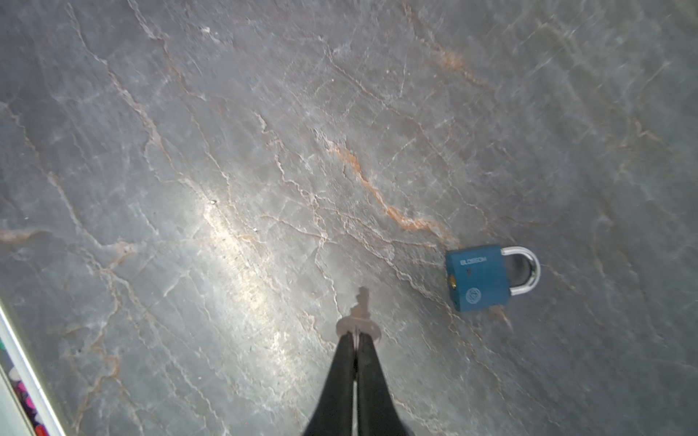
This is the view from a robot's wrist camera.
Query: From the camera, how far is the small silver metal key at (354, 322) (cm)? Answer in a sentence.
Result: The photo places the small silver metal key at (354, 322) at a depth of 17.2 cm.
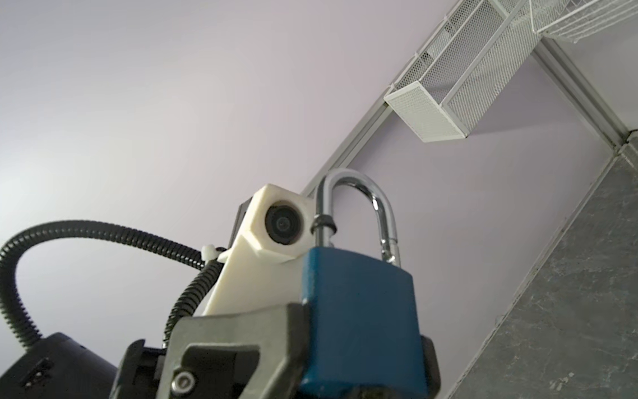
Query: From the camera, how far is pixel (571, 289) (cm)? Answer in a sentence.
Result: The photo places pixel (571, 289) at a depth of 53.8 cm.
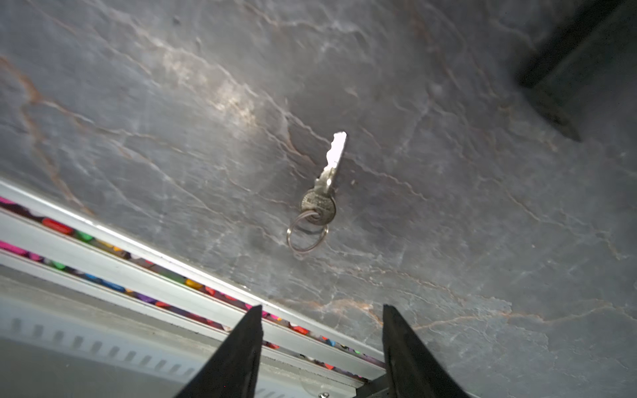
Query: From the camera, how far is the loose ringed key at (325, 186) (cm)? Answer in a sentence.
Result: The photo places the loose ringed key at (325, 186) at a depth of 9.5 cm.
